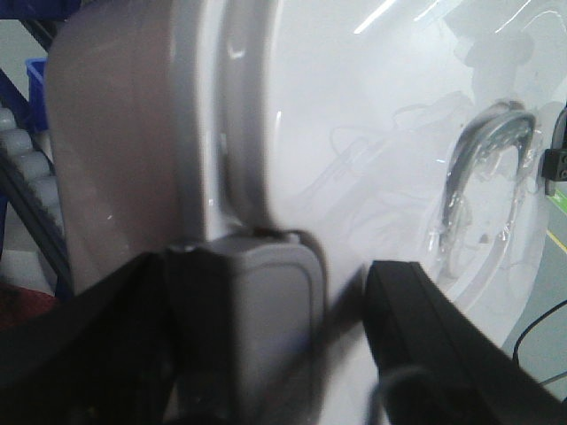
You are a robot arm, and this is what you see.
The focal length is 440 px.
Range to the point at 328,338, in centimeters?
About 11.1 centimeters.
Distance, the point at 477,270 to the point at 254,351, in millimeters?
About 161 millimeters.
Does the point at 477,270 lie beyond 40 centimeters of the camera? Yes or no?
No.
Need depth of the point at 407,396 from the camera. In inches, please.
About 2.9 inches.
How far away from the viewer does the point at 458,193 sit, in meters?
About 0.163 meters.
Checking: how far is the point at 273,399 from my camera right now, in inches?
About 3.9 inches.
